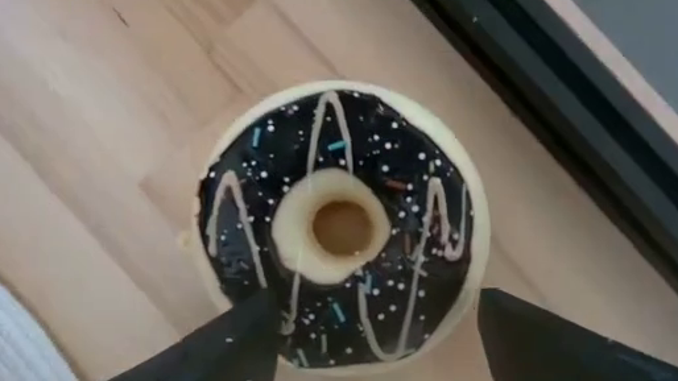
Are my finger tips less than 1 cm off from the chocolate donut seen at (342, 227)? No
